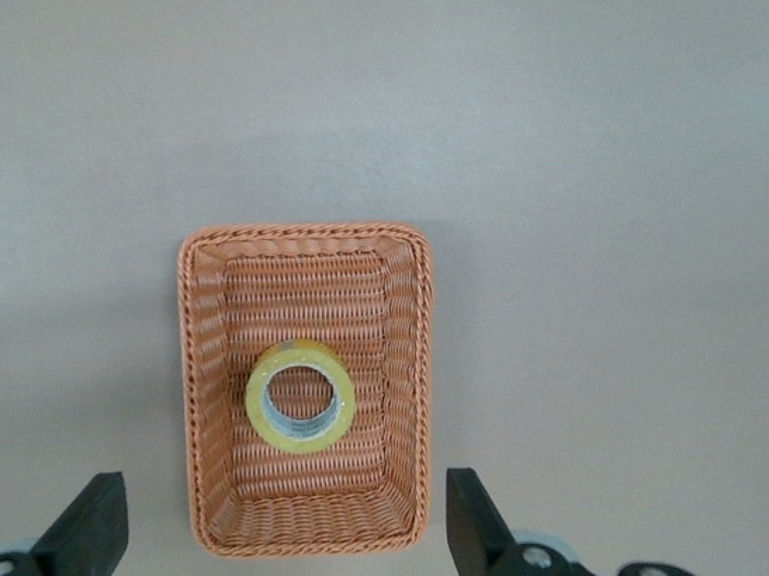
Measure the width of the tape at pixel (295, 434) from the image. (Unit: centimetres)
roughly 10.9cm
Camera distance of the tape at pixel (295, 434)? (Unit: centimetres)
roughly 56.3cm
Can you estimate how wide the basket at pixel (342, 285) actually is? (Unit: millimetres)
roughly 237mm
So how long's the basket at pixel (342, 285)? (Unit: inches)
roughly 13.1in
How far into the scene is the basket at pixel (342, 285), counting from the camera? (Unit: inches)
roughly 22.5in
